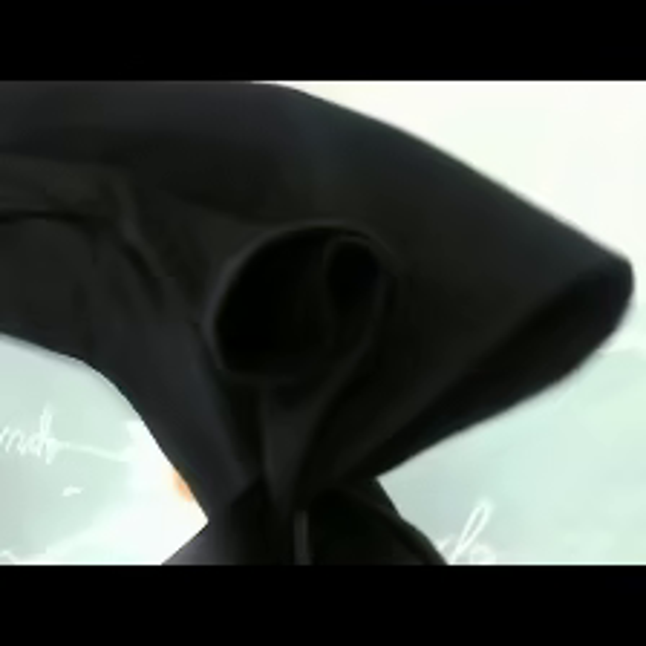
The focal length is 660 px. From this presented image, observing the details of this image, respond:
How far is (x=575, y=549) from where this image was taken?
0.332 meters

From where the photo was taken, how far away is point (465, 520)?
35.6 centimetres

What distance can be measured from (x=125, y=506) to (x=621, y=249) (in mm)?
347

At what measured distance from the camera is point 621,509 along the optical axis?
31.7cm

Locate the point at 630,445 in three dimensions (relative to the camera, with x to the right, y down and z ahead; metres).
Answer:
(0.162, 0.040, 0.307)

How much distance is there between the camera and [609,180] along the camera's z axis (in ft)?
0.929

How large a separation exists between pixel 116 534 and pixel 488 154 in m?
0.350

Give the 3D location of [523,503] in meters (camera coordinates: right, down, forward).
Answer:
(0.125, 0.074, 0.340)

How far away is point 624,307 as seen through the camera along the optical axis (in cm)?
29.2

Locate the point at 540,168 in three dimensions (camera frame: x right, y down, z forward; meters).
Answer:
(0.116, -0.085, 0.296)

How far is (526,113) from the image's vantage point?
0.293 m

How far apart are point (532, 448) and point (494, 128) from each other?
15.5cm

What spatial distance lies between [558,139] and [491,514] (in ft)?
0.617

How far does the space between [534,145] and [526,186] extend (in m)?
0.017

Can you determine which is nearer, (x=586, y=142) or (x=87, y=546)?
(x=586, y=142)

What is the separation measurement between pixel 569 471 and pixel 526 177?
0.469 ft

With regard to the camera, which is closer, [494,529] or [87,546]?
[494,529]

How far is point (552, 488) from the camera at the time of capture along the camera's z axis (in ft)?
1.085

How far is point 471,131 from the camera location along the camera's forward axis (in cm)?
30.7

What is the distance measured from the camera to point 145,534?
46.6 centimetres

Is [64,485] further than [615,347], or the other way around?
[64,485]
